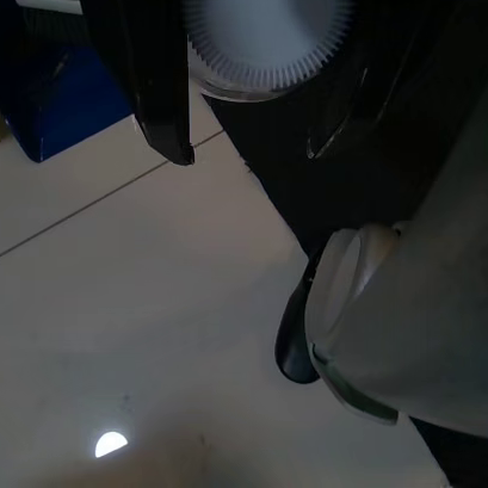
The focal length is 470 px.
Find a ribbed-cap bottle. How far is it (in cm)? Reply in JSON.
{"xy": [267, 5], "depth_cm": 7.7}
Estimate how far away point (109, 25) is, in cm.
7.0
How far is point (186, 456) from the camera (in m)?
0.578
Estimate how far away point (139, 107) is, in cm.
8.5
